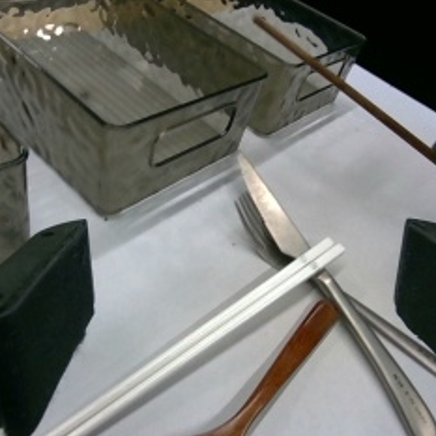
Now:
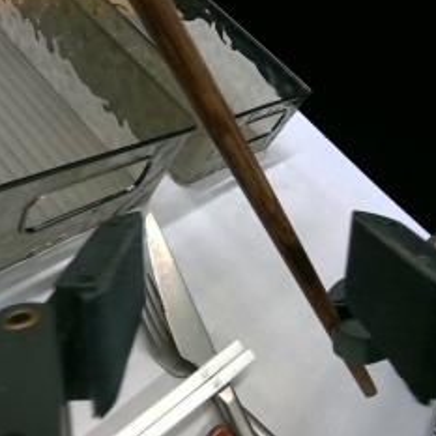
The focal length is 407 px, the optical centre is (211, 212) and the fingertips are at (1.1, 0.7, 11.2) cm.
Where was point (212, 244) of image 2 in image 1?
[296, 177]
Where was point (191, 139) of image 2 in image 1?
[265, 89]
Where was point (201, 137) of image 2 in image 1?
[272, 88]
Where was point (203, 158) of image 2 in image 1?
[276, 110]
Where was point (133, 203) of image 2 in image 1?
[226, 149]
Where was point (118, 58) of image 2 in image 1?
[198, 40]
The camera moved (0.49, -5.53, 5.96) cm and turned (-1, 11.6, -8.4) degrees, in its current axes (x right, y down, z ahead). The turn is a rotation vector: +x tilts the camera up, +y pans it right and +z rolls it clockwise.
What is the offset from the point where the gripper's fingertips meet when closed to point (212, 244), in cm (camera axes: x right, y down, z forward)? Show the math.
Same point in image 1: (296, 177)
Lens distortion: small
Without the rotation = (296, 177) rotated by (1, -11.6, 8.4) degrees = (217, 177)
Disparity in y = 177 − 244 = -67 px
Pixels from centre = 177 − 212 = -35 px
Depth = (focal length × move down − pixels from centre × move ahead) / disparity = (407 × (-5.53) − (-35) × 5.96) / (-67) = (-2250.71 − (-208.6)) / (-67) = -2042.11 / (-67) = 30.5 cm
Right of the camera = (x − centre x) × depth / focal length = (212 − 211) × 30.5 / 407 = 0.1 cm
Down from the camera = (y − centre y) × depth / focal length = (244 − 212) × 30.5 / 407 = 2.4 cm
Offset = (right, down, depth) − fingertips = (0.1, 2.4, 30.5) − (1.1, 0.7, 11.2) = (-1.0, 1.7, 19.3) cm
Is that point where the fingertips would close? no
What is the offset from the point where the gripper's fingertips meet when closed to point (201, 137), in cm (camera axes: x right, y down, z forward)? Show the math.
Same point in image 1: (272, 88)
Lens distortion: small
Without the rotation = (272, 88) rotated by (1, -11.6, 8.4) degrees = (207, 86)
Disparity in y = 86 − 137 = -51 px
Pixels from centre = 86 − 212 = -126 px
Depth = (focal length × move down − pixels from centre × move ahead) / disparity = (407 × (-5.53) − (-126) × 5.96) / (-51) = (-2250.71 − (-750.96)) / (-51) = -1499.75 / (-51) = 29.4 cm
Right of the camera = (x − centre x) × depth / focal length = (201 − 211) × 29.4 / 407 = -0.7 cm
Down from the camera = (y − centre y) × depth / focal length = (137 − 212) × 29.4 / 407 = -5.4 cm
Offset = (right, down, depth) − fingertips = (-0.7, -5.4, 29.4) − (1.1, 0.7, 11.2) = (-1.8, -6.1, 18.2) cm
Is that point where the fingertips would close? no
